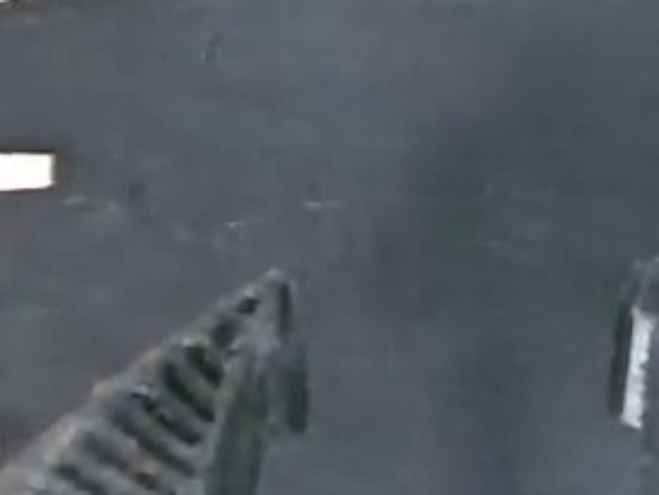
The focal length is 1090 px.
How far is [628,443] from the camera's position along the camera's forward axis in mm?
156

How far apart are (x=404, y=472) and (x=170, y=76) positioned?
0.065 metres

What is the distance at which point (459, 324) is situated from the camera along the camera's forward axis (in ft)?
0.511

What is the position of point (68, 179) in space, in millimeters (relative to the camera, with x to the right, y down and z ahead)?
(-37, -10, 156)

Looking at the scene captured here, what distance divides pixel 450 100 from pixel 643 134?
1.08 inches

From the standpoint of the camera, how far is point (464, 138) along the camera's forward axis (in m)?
0.152

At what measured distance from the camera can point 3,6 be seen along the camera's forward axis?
0.503ft

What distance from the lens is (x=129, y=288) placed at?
6.20 inches

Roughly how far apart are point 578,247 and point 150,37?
0.067 metres

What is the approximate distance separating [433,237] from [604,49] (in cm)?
3.6

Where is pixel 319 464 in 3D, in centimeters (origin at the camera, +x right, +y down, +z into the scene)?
(-0.1, 3.1, 15.9)

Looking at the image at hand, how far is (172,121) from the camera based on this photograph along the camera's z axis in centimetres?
15.4

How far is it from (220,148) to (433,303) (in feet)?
0.122

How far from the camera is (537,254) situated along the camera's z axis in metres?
0.154

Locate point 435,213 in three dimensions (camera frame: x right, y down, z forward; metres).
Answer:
(0.015, -0.005, 0.154)

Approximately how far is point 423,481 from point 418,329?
0.022 m

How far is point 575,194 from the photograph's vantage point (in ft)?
0.499

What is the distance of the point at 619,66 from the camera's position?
0.149m
